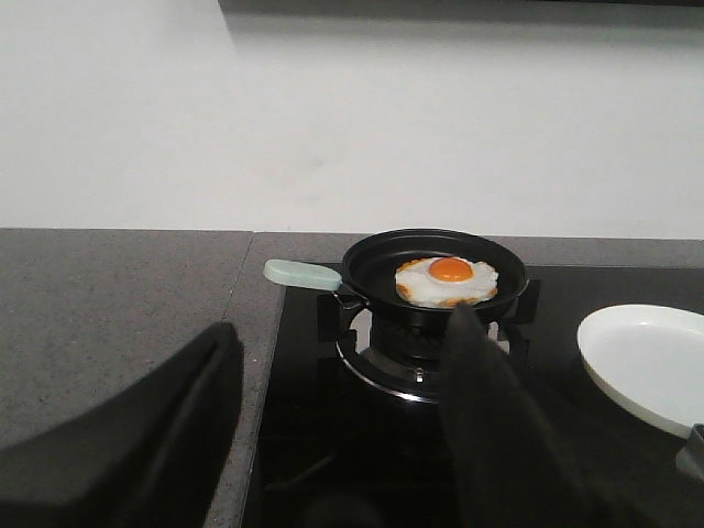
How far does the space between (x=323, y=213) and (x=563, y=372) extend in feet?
1.292

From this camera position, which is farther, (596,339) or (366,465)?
(596,339)

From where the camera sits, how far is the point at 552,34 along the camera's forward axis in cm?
66.5

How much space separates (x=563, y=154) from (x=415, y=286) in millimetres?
376

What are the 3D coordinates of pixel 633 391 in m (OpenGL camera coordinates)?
(0.242, -0.131, -0.470)

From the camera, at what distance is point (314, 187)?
2.468ft

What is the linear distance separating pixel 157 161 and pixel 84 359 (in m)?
0.312

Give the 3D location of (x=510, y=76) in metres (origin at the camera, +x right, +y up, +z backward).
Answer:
(0.200, 0.207, -0.687)

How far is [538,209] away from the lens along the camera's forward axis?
2.536 feet

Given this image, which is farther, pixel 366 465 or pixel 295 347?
pixel 295 347

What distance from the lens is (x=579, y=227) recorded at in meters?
0.787

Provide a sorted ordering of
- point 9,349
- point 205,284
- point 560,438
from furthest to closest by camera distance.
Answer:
point 205,284
point 9,349
point 560,438

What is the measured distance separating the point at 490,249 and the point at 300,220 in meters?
0.321

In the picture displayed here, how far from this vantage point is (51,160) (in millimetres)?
725

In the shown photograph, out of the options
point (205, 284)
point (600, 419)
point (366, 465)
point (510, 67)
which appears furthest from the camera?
point (510, 67)

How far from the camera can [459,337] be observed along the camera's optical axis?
11.3cm

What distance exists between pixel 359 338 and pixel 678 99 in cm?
53.4

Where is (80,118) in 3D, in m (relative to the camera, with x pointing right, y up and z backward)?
(-0.350, 0.156, -0.700)

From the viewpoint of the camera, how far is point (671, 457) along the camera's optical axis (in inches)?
15.86

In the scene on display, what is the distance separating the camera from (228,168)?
737 mm

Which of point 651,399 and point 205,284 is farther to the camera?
point 205,284

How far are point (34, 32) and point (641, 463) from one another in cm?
76.9

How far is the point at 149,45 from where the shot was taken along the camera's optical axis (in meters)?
0.661
